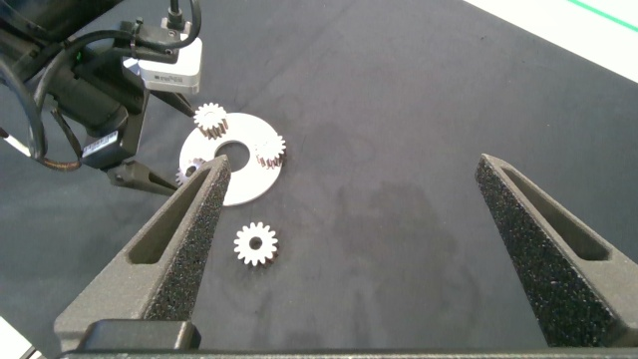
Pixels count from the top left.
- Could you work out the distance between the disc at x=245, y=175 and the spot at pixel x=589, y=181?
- 492 mm or so.
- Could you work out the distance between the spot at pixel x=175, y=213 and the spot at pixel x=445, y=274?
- 381 mm or so.
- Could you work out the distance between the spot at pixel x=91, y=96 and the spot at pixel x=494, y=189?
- 304 mm or so.
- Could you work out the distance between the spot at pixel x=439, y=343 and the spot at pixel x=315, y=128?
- 320 mm or so.
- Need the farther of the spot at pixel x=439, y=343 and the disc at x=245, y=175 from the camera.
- The disc at x=245, y=175 is more distant.
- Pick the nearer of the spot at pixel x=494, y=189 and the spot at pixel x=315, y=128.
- It's the spot at pixel x=494, y=189.
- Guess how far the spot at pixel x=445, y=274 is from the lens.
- 404 mm from the camera.
